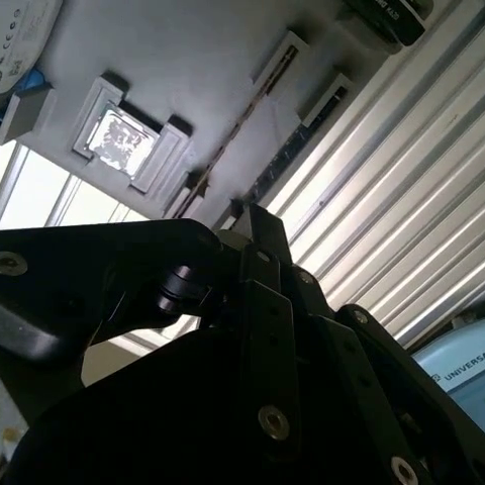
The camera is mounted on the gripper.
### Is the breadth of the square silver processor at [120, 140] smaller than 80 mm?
yes

